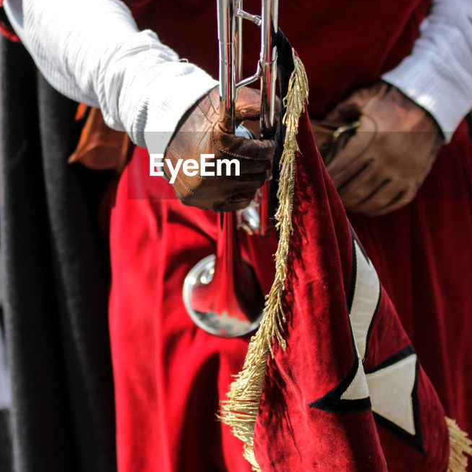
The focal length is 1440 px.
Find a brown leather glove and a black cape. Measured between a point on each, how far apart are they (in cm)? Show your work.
Brown leather glove: pixel (381, 149), depth ≈ 140.3 cm
Black cape: pixel (80, 305), depth ≈ 148.9 cm
Difference in the image plane ≈ 34.5 cm
Depth difference = 148.9 − 140.3 = 8.6 cm
Total distance = √(difference in the image plane² + depth difference²) = √(34.5² + 8.6²) = 35.6 cm
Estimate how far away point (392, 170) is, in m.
1.412
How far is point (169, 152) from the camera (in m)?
1.233
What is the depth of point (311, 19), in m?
1.422
